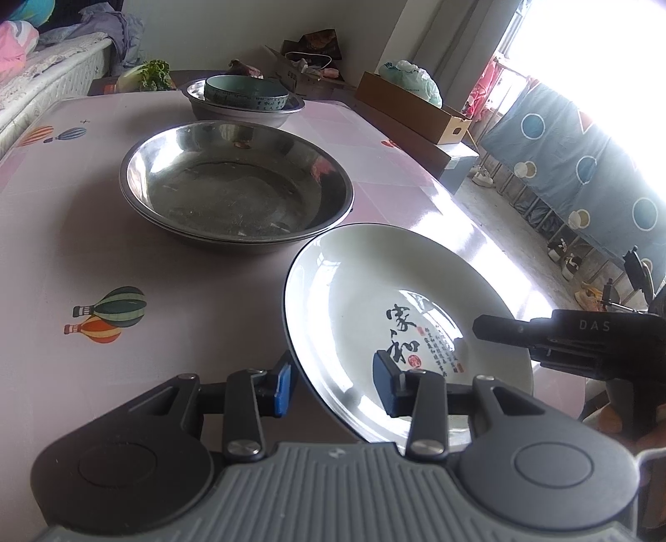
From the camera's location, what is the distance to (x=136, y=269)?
17.5 centimetres

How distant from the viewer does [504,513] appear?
3.7 centimetres

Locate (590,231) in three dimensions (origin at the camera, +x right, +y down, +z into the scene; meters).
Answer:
(1.789, -0.373, 1.609)

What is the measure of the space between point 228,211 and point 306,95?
63.57 inches

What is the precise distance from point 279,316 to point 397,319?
3.12 inches

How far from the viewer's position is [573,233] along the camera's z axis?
175.1 centimetres

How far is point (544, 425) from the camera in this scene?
0.06 meters

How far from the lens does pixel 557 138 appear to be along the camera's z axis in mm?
1670

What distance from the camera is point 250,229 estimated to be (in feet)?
0.77

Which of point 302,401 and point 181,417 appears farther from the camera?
point 302,401

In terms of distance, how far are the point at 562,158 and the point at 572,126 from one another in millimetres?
273

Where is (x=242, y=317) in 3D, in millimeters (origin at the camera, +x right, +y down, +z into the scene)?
(-57, 20, 183)

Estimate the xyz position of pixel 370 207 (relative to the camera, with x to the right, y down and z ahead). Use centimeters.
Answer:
(3.7, -8.3, 32.3)

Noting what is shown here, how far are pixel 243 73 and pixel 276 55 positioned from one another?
1350 mm

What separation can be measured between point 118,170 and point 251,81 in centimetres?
24.3

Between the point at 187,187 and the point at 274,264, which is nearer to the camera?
the point at 274,264

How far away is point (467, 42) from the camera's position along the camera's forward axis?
43.04 inches

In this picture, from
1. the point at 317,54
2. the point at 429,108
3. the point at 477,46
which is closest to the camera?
the point at 429,108

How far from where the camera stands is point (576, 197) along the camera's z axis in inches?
65.77

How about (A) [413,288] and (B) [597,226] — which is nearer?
(A) [413,288]

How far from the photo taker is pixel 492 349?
0.20 m

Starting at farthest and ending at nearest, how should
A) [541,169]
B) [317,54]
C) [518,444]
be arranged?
[541,169] → [317,54] → [518,444]

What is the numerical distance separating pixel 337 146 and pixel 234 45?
5.433ft
